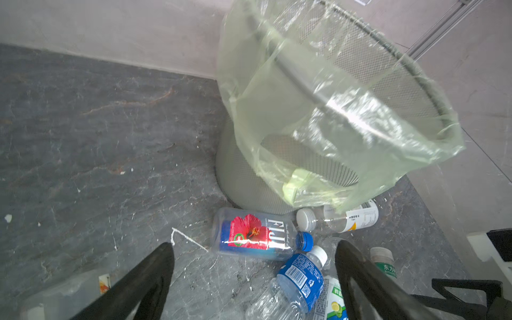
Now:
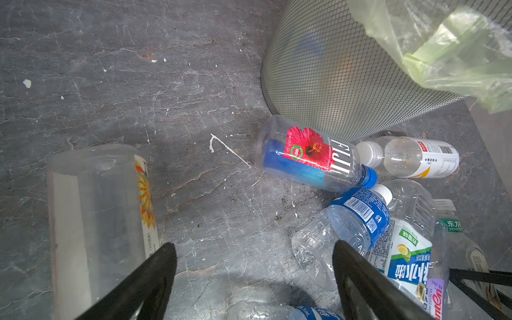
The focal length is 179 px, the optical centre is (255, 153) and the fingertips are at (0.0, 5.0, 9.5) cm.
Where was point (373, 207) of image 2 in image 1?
[306, 273]
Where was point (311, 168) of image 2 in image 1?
[254, 249]
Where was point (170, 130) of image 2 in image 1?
[136, 232]
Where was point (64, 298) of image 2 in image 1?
out of view
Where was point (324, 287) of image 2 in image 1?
out of view
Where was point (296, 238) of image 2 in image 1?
[251, 312]
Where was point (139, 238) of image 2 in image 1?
out of view
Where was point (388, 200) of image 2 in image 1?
[324, 260]
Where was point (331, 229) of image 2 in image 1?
[281, 295]
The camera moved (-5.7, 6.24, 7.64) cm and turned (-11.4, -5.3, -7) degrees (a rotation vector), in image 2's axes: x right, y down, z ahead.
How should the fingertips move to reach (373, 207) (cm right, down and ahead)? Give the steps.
Same point in image 1: (306, 273)
Lens distortion: small
Without the rotation = (306, 273) rotated by (11.4, 5.3, 7) degrees = (306, 235)
Disparity in x = 306 − 373 = -67 px
Pixels from centre = 306 − 255 = 51 px
Depth = (focal length × move right − pixels from centre × move ahead) / disparity = (179 × (-5.7) − 51 × 7.64) / (-67) = (-1020.3 − 389.64) / (-67) = -1409.94 / (-67) = 21.0 cm
Right of the camera ≈ 13.8 cm
Down from the camera ≈ 5.9 cm
Offset = (right, down, depth) − fingertips = (13.8, 5.9, 21.0) − (0.0, 5.0, 9.5) = (13.8, 0.9, 11.5) cm
Would closing now pinch that exact spot? no
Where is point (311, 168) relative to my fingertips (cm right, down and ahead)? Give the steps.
Same point in image 1: (254, 249)
Lens distortion: small
Without the rotation = (254, 249) rotated by (11.4, 5.3, 7) degrees = (261, 207)
Disparity in x = 261 − 311 = -50 px
Pixels from centre = 261 − 255 = 6 px
Depth = (focal length × move right − pixels from centre × move ahead) / disparity = (179 × (-5.7) − 6 × 7.64) / (-50) = (-1020.3 − 45.84) / (-50) = -1066.14 / (-50) = 21.3 cm
Right of the camera = (x − centre x) × depth / focal length = (311 − 255) × 21.3 / 179 = 6.7 cm
Down from the camera = (y − centre y) × depth / focal length = (168 − 153) × 21.3 / 179 = 1.8 cm
Offset = (right, down, depth) − fingertips = (6.7, 1.8, 21.3) − (0.0, 5.0, 9.5) = (6.7, -3.2, 11.8) cm
Would closing now pinch that exact spot? no
